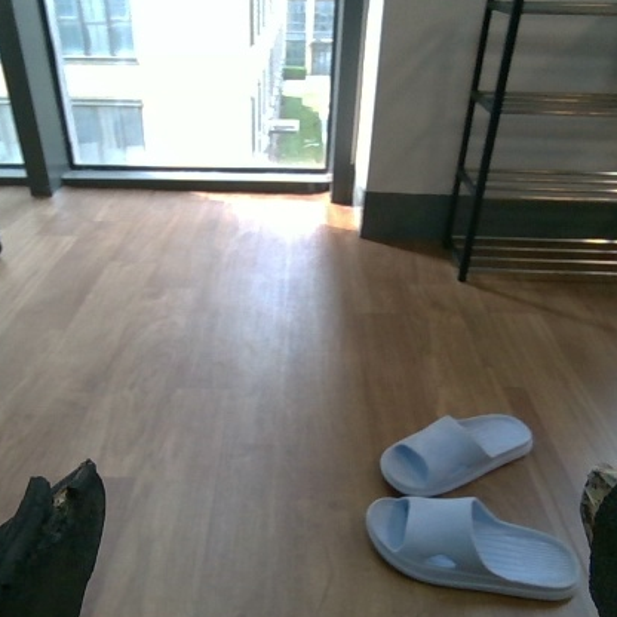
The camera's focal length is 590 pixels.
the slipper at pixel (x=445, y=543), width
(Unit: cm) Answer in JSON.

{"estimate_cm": 10.1}

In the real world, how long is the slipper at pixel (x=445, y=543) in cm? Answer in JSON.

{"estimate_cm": 23.2}

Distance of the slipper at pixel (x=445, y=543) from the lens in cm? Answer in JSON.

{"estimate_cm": 64.8}

